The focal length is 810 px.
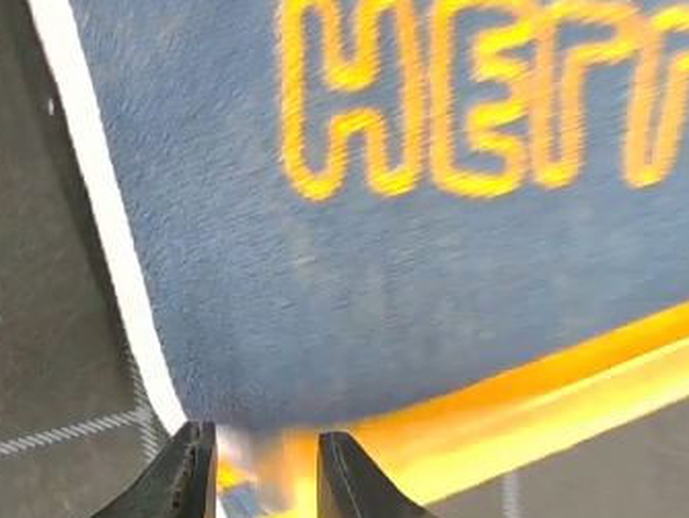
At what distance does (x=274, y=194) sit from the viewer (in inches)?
7.62

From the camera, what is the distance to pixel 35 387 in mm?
180

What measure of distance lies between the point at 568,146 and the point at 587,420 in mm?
79

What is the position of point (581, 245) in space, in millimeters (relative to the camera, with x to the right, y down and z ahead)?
(64, -3, 228)

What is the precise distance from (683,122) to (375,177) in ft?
0.31

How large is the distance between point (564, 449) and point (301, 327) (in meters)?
0.10

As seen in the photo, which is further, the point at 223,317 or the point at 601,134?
the point at 601,134

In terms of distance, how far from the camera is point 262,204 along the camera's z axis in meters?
0.19

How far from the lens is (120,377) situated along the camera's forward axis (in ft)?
0.62

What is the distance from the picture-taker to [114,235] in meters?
0.18

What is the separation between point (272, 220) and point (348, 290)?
2.8 centimetres

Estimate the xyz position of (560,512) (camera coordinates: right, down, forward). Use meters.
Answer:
(0.068, 0.080, 0.252)

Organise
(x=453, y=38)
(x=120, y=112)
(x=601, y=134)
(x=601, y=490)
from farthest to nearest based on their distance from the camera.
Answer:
(x=601, y=490), (x=601, y=134), (x=453, y=38), (x=120, y=112)

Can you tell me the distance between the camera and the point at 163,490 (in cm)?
10.6

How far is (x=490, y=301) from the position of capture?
22.0cm

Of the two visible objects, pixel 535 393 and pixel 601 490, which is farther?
pixel 601 490

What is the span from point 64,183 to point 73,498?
75 millimetres

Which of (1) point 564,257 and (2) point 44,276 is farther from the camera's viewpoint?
(1) point 564,257

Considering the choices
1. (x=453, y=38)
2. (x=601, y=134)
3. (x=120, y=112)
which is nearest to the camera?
(x=120, y=112)

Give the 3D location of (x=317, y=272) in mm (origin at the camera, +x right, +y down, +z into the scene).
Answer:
(-7, 4, 202)

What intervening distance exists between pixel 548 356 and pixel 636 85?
3.01 inches

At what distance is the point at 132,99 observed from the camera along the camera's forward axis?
0.18m

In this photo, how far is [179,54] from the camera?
0.586 feet
